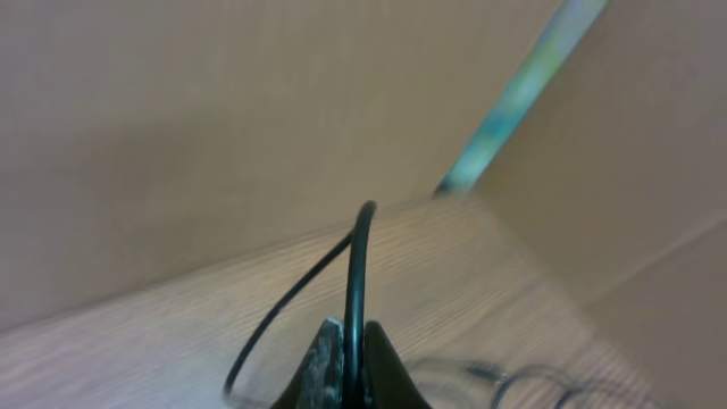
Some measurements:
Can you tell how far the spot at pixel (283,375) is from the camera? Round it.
~0.31 m.

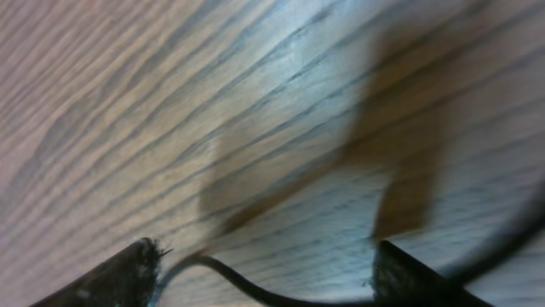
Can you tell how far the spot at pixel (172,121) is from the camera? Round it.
~0.11 m.

